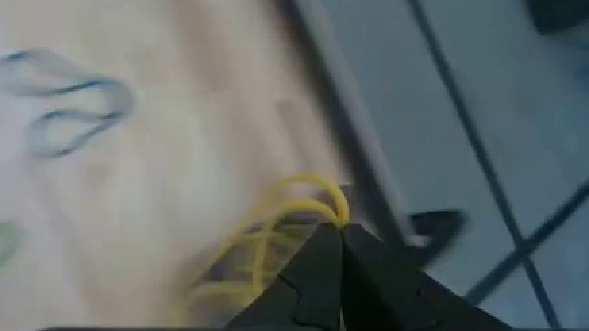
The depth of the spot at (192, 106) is 36.0 centimetres.
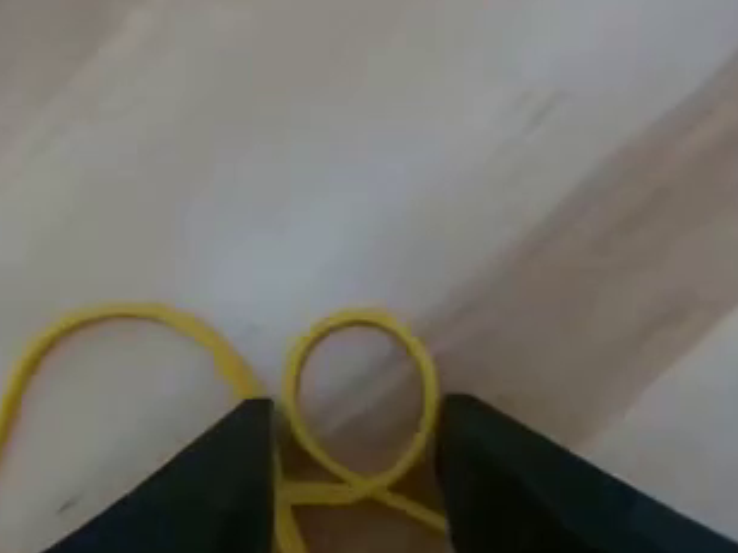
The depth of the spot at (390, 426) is 10.4 centimetres.
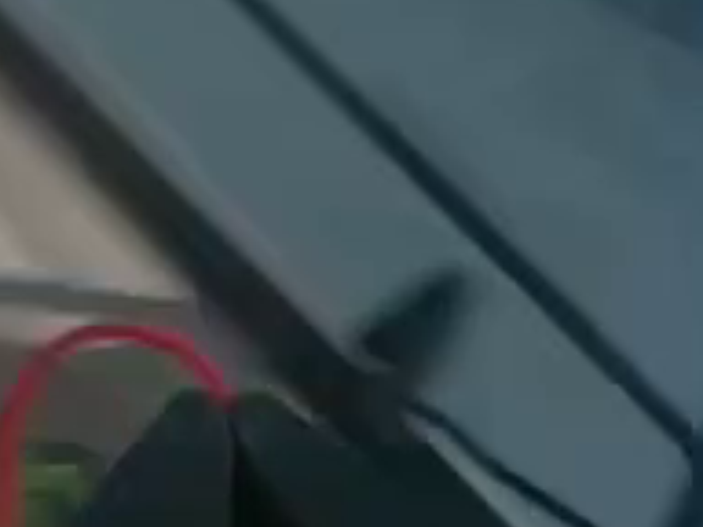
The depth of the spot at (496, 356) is 191.4 centimetres.
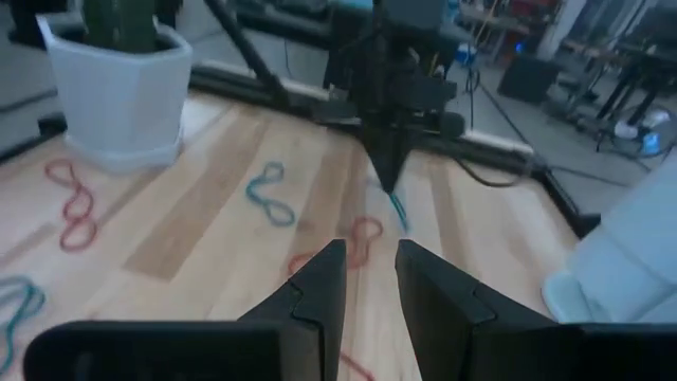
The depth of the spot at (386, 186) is 41.9 centimetres.
